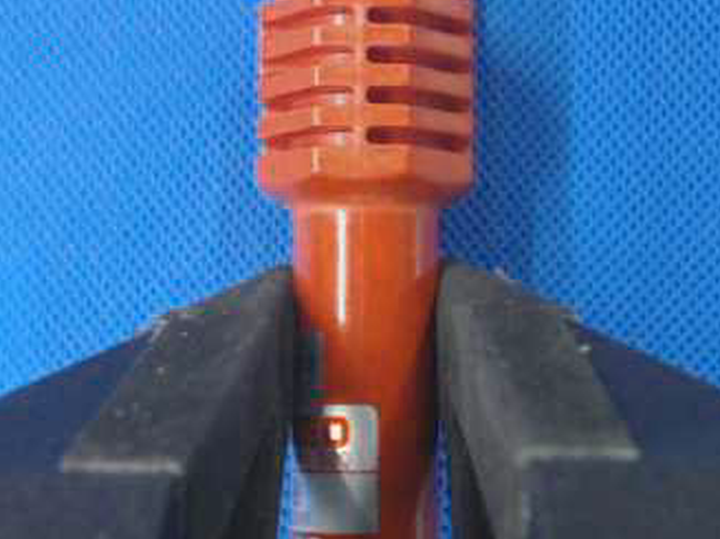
The spot at (23, 522) lies at roughly 7.9 centimetres from the camera.
The distance from the camera to the spot at (252, 185) is 16.7 centimetres.
In camera coordinates, the spot at (509, 36) has a depth of 16.5 centimetres.
From the spot at (575, 45) to the spot at (23, 522) it is 10.4 centimetres.
In this image, the depth of the spot at (644, 75) is roughly 16.4 centimetres.
In this image, the depth of the spot at (342, 133) is roughly 15.1 centimetres.
